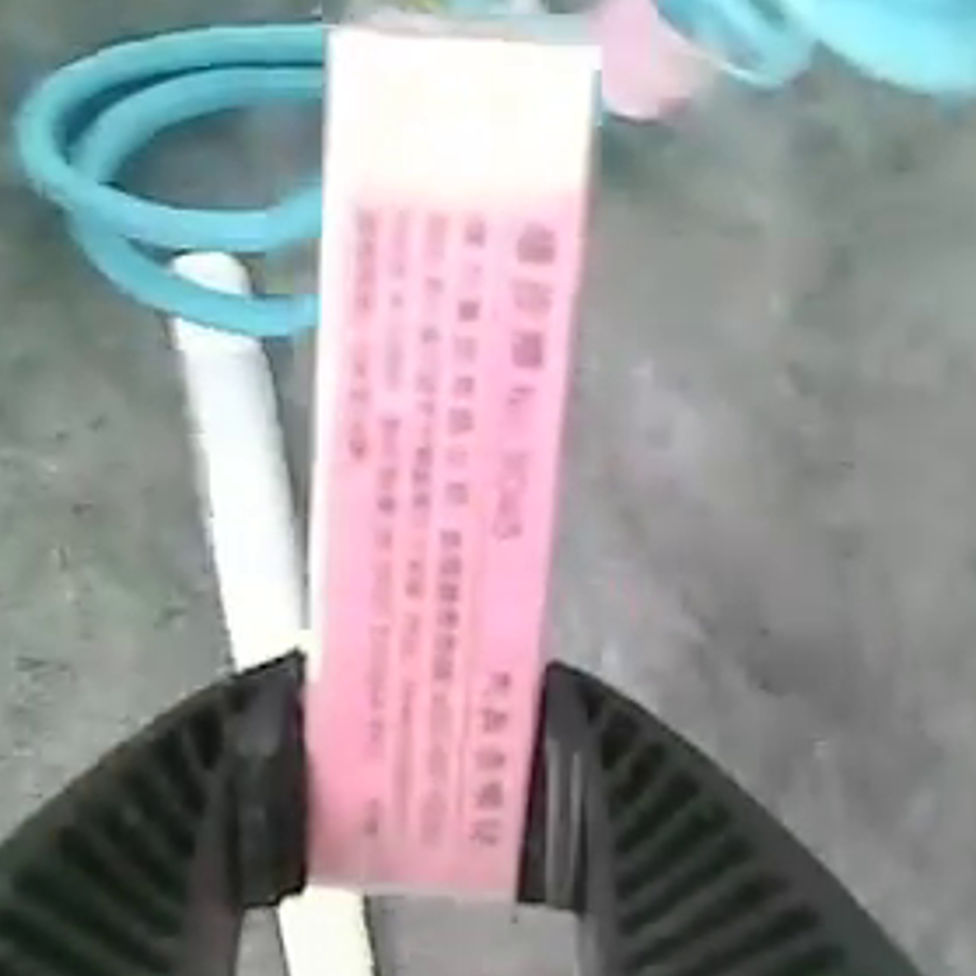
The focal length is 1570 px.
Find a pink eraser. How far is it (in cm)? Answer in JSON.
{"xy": [463, 138], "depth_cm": 10.7}
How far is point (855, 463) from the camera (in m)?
0.253
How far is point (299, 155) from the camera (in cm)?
23.9
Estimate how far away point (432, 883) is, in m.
0.125
